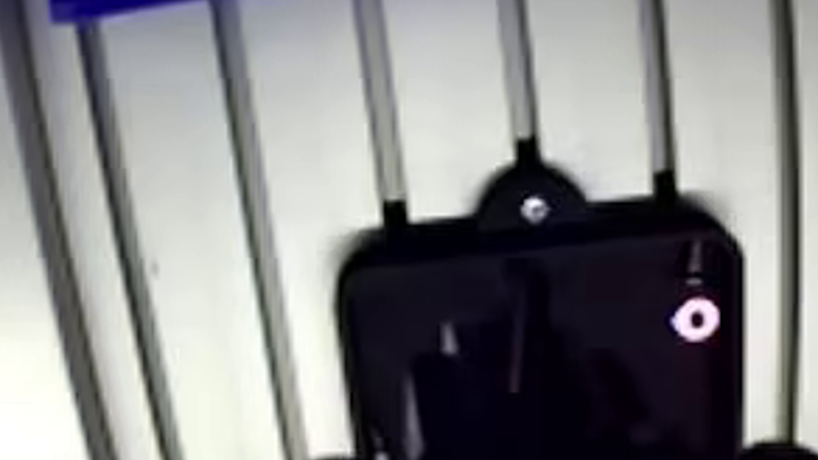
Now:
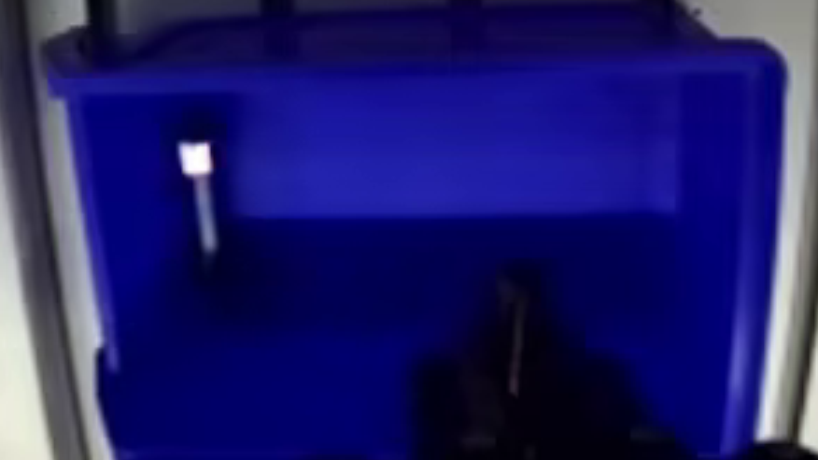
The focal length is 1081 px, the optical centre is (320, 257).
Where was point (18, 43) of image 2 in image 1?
out of view
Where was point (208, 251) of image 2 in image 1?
out of view
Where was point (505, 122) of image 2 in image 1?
out of view
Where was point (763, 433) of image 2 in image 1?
[632, 13]
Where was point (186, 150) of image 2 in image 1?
out of view
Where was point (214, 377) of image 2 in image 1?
out of view
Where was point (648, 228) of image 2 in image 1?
out of view
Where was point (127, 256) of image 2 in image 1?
out of view
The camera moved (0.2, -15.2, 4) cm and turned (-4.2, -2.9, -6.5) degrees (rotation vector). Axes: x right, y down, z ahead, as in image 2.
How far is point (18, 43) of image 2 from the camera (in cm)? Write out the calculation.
Same point in image 1: out of view, so can't triangulate
Estimated depth ~ 29.2 cm
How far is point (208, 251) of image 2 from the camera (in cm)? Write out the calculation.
Same point in image 1: out of view, so can't triangulate
Estimated depth ~ 30.0 cm
